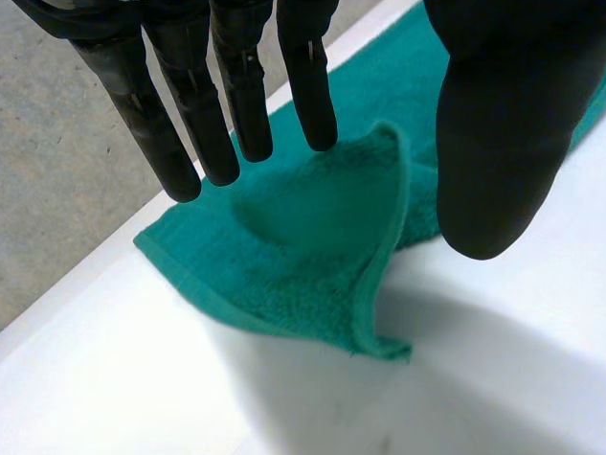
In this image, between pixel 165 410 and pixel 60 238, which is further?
pixel 60 238

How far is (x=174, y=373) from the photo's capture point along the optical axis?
301mm

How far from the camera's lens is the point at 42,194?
556 mm

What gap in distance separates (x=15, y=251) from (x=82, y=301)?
0.636 feet

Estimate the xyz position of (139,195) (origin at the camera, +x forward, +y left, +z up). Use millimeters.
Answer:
(626, 273, 53)

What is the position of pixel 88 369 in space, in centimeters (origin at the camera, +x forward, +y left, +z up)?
(35.7, 20.6, -13.6)

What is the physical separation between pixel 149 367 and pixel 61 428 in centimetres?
8.9

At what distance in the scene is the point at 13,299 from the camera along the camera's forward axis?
0.560 meters

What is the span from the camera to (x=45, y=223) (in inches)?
22.22

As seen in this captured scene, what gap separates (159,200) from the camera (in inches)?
23.93

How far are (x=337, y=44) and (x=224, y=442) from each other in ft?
2.315

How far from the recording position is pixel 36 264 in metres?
0.568

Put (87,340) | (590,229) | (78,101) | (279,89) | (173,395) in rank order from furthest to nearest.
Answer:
1. (279,89)
2. (78,101)
3. (87,340)
4. (173,395)
5. (590,229)

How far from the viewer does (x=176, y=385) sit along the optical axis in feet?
0.953

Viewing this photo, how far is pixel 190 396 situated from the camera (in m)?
0.277

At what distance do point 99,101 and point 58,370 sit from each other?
0.397 meters

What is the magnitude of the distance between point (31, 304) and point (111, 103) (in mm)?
332

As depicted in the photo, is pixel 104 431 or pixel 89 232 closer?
pixel 104 431

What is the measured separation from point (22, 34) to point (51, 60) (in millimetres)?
41

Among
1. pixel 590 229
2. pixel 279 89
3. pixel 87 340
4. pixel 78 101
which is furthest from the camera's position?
pixel 279 89

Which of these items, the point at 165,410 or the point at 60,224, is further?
the point at 60,224

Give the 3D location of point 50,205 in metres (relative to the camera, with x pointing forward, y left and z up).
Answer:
(0.564, 0.382, 0.033)

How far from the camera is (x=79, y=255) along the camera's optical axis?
0.596m
